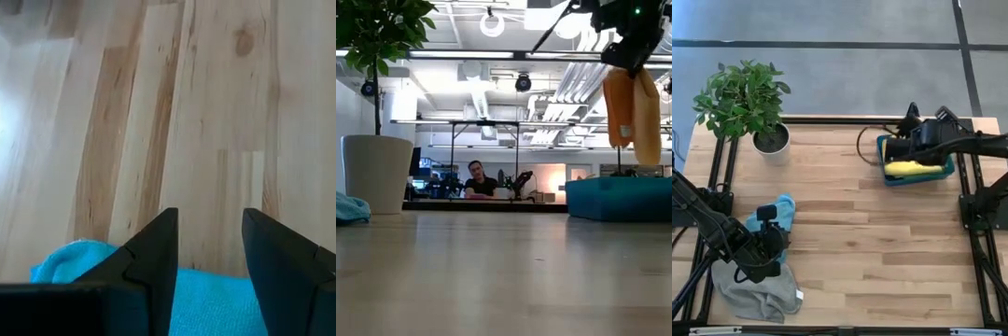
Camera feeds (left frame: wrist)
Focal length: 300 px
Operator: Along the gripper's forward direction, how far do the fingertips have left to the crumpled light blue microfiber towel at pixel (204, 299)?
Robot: 0.069 m
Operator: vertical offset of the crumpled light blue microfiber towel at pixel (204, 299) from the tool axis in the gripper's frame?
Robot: down: 0.099 m
